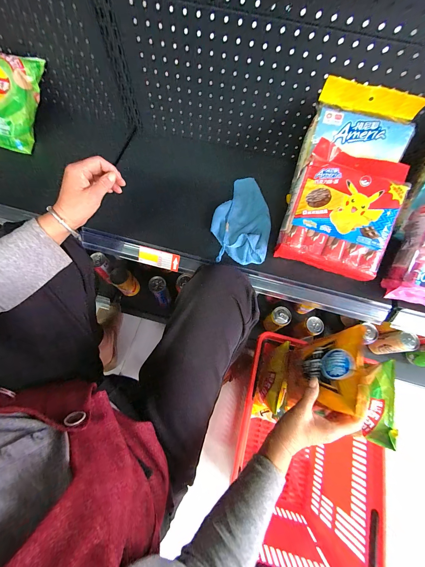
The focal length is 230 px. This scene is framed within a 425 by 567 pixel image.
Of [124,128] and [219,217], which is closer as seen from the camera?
[219,217]

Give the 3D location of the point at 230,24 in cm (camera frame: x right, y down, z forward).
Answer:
(3.2, -45.5, 40.4)

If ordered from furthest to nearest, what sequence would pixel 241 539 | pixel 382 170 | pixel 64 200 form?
1. pixel 382 170
2. pixel 64 200
3. pixel 241 539

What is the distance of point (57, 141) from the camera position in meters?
0.67

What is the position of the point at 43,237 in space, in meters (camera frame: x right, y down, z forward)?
(-0.278, -0.076, 0.377)

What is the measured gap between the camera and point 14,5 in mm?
454

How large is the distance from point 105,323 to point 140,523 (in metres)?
0.57

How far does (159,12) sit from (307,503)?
1.17 m

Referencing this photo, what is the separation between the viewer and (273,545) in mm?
508

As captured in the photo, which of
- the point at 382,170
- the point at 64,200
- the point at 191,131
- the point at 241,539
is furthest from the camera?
the point at 191,131

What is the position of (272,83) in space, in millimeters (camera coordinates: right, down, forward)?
(122, -405, 466)

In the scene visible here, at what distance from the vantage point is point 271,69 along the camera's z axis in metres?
0.44

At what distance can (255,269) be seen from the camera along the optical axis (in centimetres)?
49.9

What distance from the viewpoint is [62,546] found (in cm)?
17.0

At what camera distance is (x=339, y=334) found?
1.488 ft

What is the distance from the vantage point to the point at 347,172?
422 mm

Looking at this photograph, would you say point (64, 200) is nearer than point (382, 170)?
Yes

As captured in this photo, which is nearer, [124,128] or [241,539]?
[241,539]

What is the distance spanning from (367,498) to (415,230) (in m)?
0.58

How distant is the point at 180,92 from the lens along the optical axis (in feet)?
1.72

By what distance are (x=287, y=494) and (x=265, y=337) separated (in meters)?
0.48

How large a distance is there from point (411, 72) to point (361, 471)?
2.672ft

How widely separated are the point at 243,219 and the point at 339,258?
0.715ft
